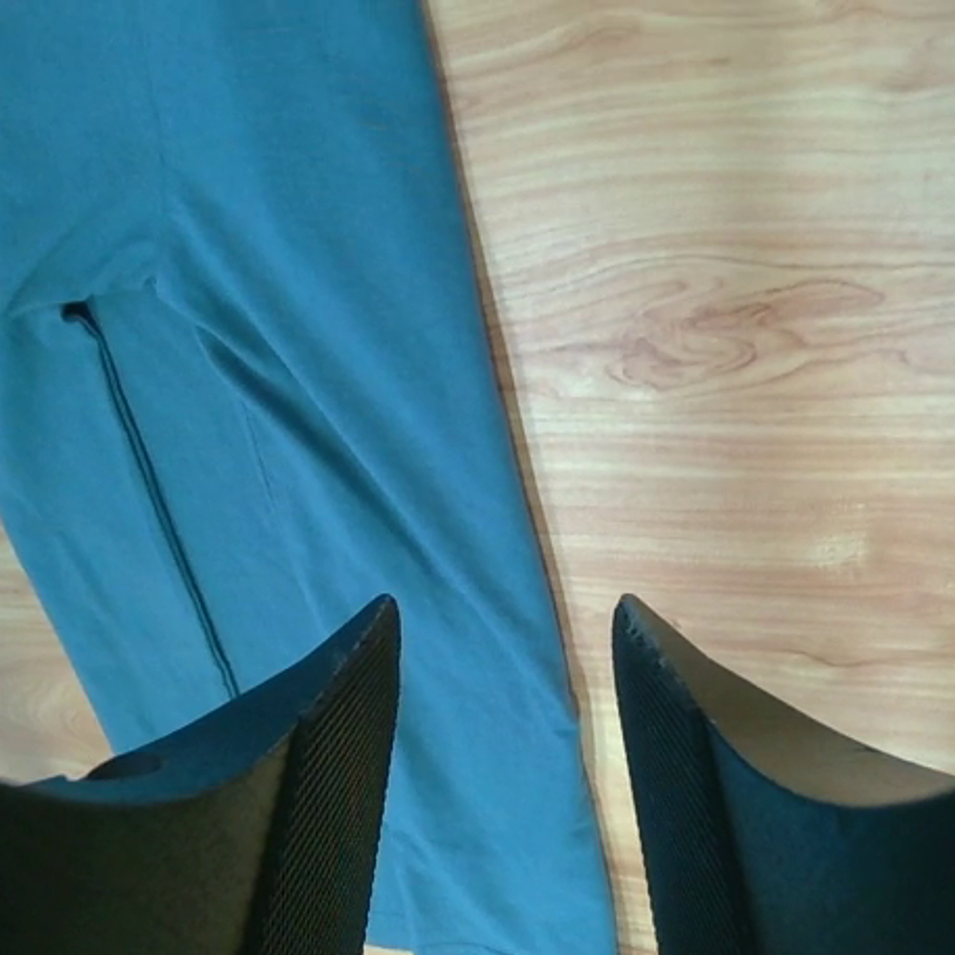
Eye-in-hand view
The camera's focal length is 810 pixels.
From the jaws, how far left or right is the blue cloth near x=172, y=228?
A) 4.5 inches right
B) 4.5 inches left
B)
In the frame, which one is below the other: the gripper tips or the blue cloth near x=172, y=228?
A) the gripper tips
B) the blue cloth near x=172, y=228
A)
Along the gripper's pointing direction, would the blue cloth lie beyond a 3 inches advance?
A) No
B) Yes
B)
